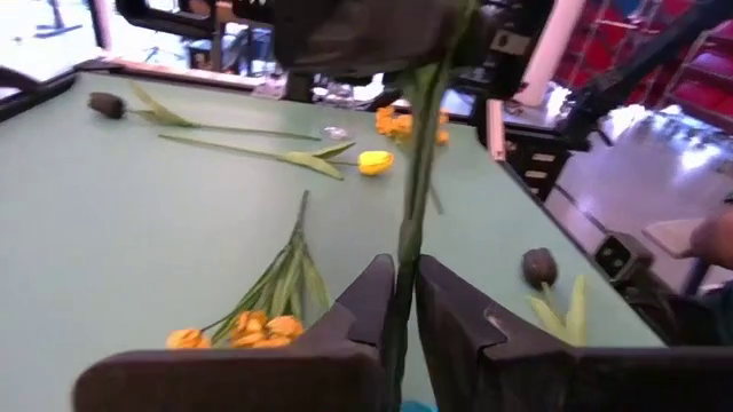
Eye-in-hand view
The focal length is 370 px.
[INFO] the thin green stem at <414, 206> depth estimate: 10 centimetres.
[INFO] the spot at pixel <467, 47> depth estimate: 10 centimetres.
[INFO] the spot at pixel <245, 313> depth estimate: 28 centimetres.
